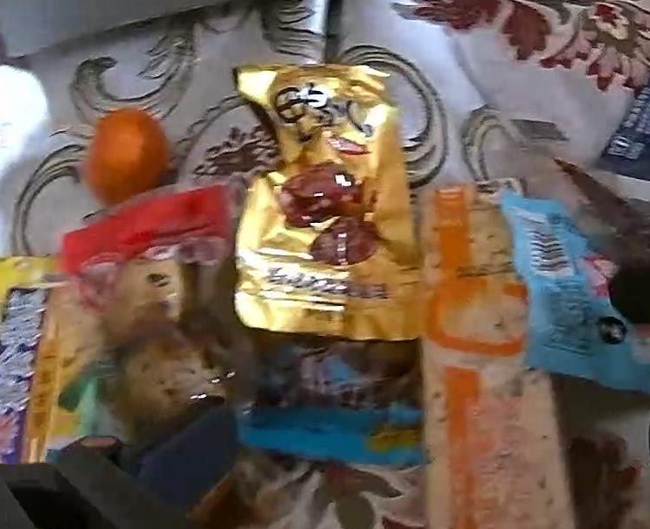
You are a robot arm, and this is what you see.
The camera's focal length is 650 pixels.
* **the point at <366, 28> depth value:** 10.3 inches
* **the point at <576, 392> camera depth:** 6.9 inches
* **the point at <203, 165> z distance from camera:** 9.3 inches
